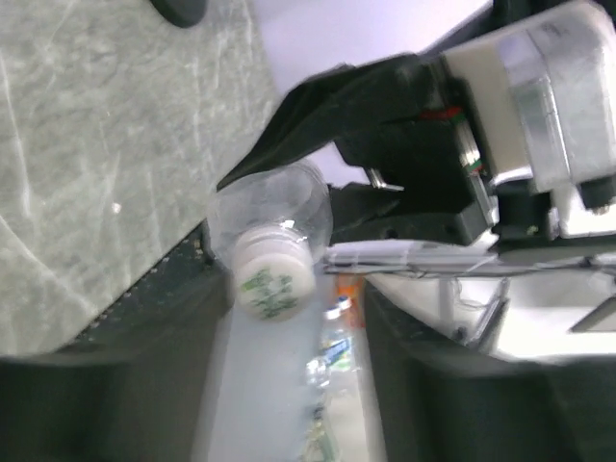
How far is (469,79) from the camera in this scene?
146 millimetres

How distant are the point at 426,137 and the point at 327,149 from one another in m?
0.62

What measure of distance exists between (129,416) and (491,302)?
2.269ft

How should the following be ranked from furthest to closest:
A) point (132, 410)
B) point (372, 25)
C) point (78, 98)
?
point (372, 25) → point (78, 98) → point (132, 410)

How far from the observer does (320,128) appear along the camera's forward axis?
0.564 ft

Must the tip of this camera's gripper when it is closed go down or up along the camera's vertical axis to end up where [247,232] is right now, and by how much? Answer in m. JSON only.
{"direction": "up", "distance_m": 0.018}

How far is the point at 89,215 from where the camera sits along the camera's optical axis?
1.085ft

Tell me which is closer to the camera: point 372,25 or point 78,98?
point 78,98

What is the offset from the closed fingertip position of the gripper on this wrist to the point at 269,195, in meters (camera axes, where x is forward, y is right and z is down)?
(0.019, -0.011, -0.034)

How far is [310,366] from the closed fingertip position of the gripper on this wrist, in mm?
675

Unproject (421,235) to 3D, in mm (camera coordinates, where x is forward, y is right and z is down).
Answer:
(188, 57, 1)

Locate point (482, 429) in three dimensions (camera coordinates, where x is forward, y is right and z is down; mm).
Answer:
(45, 21, 24)

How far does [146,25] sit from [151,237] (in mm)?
229

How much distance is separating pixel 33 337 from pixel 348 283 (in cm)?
73.0

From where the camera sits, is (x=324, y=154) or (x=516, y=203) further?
(x=324, y=154)

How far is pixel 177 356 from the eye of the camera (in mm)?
87

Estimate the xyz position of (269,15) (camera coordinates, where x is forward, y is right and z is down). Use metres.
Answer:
(0.664, -0.067, -0.387)

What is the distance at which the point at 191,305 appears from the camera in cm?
10.3

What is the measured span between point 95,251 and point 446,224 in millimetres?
301

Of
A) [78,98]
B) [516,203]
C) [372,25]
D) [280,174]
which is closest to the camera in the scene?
[280,174]

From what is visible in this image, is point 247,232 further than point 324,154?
No

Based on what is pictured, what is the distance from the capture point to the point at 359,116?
16.0 cm

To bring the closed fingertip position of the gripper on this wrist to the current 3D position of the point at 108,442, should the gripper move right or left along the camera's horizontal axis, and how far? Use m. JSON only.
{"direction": "left", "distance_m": 0.028}

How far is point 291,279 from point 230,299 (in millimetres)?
27

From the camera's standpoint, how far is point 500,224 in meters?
0.43

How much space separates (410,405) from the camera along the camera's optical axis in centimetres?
6.4

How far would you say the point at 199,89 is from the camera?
482 millimetres
